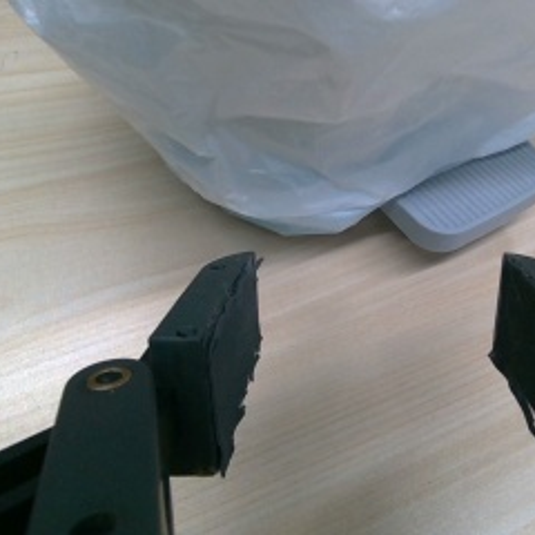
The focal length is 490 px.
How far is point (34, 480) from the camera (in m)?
0.065
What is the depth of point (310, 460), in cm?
14.6
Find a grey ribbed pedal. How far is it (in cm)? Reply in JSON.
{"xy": [469, 199], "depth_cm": 17.3}
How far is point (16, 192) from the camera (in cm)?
19.0
